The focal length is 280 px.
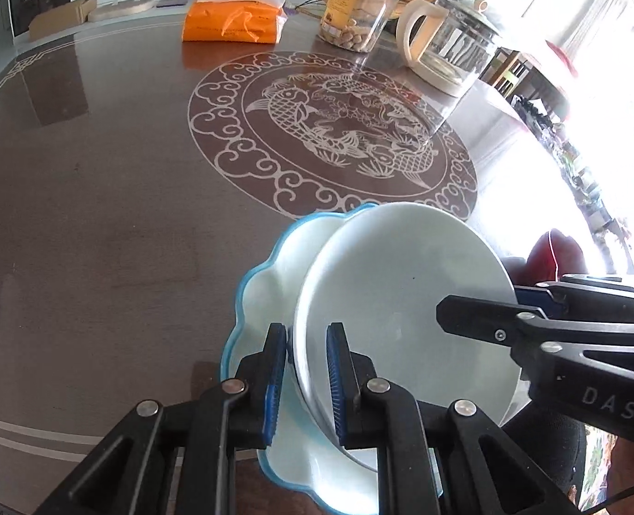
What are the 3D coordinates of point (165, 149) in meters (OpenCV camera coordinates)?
(-0.127, -0.092, 0.203)

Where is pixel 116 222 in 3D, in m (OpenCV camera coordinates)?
(-0.143, -0.025, 0.165)

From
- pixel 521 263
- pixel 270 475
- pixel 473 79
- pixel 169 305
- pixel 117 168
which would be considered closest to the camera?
pixel 270 475

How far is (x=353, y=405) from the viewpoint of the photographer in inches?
2.77

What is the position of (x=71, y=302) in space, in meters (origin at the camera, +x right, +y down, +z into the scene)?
(-0.161, 0.030, 0.133)

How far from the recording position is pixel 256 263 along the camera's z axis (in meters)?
0.19

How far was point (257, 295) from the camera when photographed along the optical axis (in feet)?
0.41

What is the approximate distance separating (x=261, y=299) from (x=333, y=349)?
4.5cm

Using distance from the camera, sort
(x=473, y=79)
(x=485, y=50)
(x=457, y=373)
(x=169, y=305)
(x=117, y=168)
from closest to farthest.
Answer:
(x=457, y=373) → (x=169, y=305) → (x=117, y=168) → (x=485, y=50) → (x=473, y=79)

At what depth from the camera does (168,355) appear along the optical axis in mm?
144

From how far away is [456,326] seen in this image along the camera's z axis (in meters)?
0.12

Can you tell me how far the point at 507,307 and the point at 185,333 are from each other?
17.1 centimetres

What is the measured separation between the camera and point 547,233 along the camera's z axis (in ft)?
0.80

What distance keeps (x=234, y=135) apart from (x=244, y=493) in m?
0.27

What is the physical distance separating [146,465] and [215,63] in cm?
38.2

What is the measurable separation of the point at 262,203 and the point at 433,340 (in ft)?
0.49

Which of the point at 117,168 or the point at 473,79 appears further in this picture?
the point at 473,79

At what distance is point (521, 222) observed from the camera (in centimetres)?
32.7

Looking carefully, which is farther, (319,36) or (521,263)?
(319,36)

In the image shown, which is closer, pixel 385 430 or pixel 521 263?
pixel 385 430

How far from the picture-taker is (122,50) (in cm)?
25.1

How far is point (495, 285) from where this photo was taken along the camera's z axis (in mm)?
125

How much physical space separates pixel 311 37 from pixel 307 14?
16.4 centimetres
